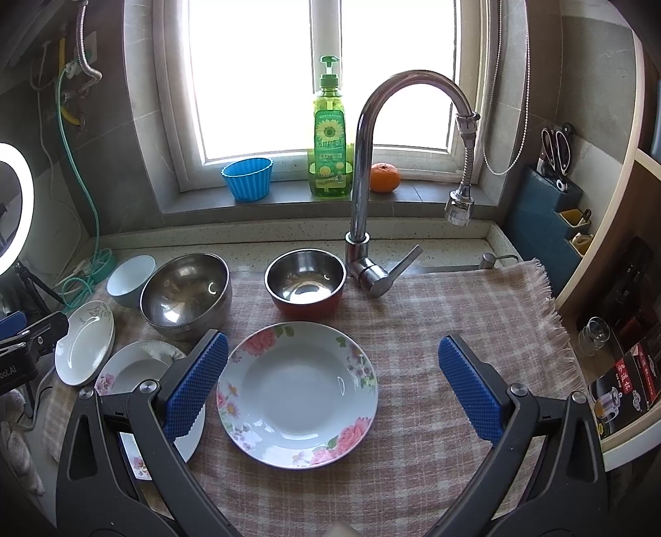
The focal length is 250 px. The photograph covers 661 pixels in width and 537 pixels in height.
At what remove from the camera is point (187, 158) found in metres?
0.530

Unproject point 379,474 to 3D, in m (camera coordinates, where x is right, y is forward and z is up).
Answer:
(0.051, 0.197, -0.226)

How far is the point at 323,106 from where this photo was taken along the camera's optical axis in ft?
1.292

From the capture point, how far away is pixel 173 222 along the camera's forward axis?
1.694ft

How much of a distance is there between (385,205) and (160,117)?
0.571m

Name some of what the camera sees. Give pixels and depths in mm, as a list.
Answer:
- green soap bottle [328, 136]: 422 mm
- orange [383, 177]: 491 mm
- chrome faucet [364, 177]: 306 mm
- steel bowls [186, 295]: 336 mm
- red bowl [305, 283]: 382 mm
- smaller flowered plate [298, 394]: 271 mm

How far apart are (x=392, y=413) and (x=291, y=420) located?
11.6cm

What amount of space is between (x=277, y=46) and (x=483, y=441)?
77.1 cm

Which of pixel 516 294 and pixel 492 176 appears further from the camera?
pixel 492 176

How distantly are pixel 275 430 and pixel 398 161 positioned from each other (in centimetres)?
61.6

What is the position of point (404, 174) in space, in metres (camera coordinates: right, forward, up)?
(0.177, 0.577, 0.211)

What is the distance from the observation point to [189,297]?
0.337 meters

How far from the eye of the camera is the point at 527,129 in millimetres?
345

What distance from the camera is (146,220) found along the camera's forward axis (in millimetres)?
507

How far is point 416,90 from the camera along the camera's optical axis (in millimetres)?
499

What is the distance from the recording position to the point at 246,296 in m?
0.387

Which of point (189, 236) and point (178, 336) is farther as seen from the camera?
point (189, 236)

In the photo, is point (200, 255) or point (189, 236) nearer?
point (200, 255)
